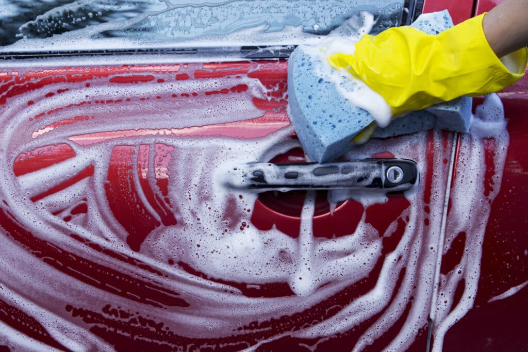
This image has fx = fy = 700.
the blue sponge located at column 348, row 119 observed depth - 78.2 centimeters
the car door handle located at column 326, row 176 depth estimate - 79.6 centimeters
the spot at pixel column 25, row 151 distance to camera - 81.3 centimeters
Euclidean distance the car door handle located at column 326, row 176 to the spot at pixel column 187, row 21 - 25.8 centimeters
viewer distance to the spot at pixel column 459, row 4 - 83.1 centimeters
